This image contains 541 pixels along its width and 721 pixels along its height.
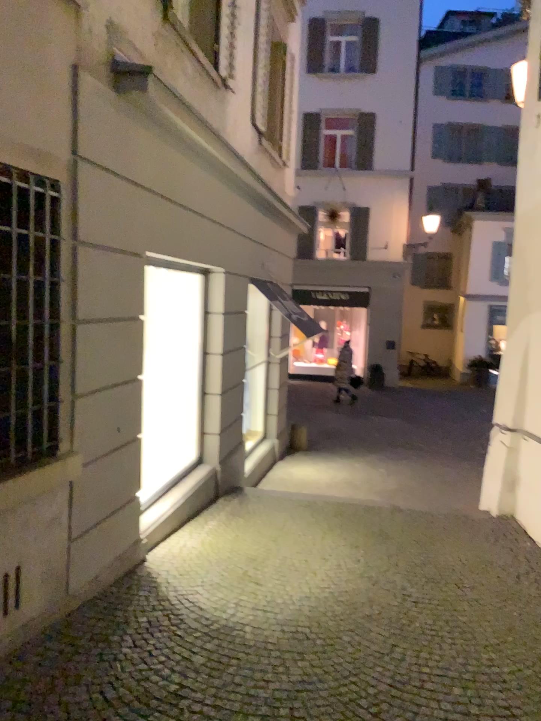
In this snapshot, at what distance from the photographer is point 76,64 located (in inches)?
117

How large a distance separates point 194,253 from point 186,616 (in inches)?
104

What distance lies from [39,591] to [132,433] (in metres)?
1.10

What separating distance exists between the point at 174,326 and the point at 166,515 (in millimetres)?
1486

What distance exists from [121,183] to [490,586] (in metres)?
3.58

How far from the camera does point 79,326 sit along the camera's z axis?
311cm

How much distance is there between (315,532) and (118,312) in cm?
259

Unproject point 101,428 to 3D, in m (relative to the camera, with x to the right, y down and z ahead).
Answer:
(-0.96, 0.43, 3.43)

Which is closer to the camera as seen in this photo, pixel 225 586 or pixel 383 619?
pixel 383 619

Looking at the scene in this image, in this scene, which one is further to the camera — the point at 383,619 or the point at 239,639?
the point at 383,619

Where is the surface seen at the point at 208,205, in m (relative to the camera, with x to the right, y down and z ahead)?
(-0.50, -1.21, 4.94)

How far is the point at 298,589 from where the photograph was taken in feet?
12.8

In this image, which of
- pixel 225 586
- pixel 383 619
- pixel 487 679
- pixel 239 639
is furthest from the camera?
pixel 225 586

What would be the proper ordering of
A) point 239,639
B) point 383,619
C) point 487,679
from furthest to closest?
point 383,619, point 239,639, point 487,679

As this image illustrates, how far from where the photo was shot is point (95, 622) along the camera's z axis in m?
3.18

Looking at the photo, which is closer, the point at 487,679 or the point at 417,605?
the point at 487,679

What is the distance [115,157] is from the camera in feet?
11.0

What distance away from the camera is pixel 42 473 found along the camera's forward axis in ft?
9.44

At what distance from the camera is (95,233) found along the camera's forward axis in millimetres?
3197

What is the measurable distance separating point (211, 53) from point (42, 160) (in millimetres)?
2656

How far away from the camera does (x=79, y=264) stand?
3.07 m

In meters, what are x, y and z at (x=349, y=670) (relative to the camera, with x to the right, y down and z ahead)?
(0.40, 1.58, 2.98)

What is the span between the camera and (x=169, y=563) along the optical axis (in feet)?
13.4
